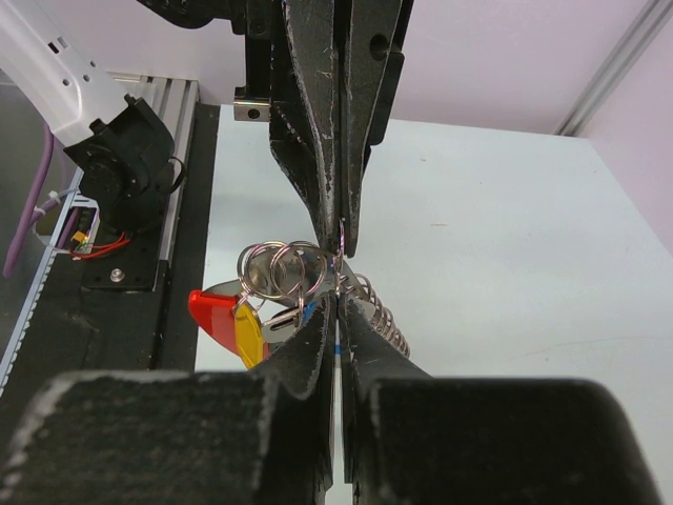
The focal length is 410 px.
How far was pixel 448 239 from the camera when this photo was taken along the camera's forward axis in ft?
1.89

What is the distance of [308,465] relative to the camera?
59 millimetres

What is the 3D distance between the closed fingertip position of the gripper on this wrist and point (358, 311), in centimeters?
3.0

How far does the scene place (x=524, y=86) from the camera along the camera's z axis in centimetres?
74.8

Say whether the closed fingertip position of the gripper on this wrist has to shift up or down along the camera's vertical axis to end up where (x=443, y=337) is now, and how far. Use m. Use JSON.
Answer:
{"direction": "down", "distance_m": 0.079}

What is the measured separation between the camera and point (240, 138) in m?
0.63

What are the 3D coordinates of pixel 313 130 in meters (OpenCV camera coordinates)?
(-0.011, -0.051, 0.168)

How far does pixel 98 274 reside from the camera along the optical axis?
0.44 meters

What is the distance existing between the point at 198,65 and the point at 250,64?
0.53 m

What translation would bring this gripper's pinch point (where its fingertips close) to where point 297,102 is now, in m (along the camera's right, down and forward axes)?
(-0.018, -0.083, 0.030)

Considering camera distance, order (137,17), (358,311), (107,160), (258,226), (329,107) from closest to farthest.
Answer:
(358,311)
(329,107)
(107,160)
(258,226)
(137,17)

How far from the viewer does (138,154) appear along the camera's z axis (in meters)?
0.40

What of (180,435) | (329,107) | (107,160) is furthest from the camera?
(107,160)

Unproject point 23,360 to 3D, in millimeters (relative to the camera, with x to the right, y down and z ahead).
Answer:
(-296, 98, 378)

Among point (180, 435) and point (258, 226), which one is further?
point (258, 226)

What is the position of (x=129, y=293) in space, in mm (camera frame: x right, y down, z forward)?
(-227, 41, 438)

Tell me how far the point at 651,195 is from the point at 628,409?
1.266 feet

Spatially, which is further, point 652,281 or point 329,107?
point 652,281

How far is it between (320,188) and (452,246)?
429 millimetres

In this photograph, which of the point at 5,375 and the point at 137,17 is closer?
the point at 5,375

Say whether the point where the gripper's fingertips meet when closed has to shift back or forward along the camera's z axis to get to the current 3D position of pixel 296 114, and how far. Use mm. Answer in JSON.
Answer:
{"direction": "forward", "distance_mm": 32}

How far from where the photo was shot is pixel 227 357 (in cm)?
41.9

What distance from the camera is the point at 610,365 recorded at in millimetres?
501

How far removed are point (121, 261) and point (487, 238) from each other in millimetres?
477

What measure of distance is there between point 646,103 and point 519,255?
14.62 inches

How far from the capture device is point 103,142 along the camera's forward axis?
372 mm

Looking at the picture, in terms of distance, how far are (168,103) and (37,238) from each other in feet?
0.96
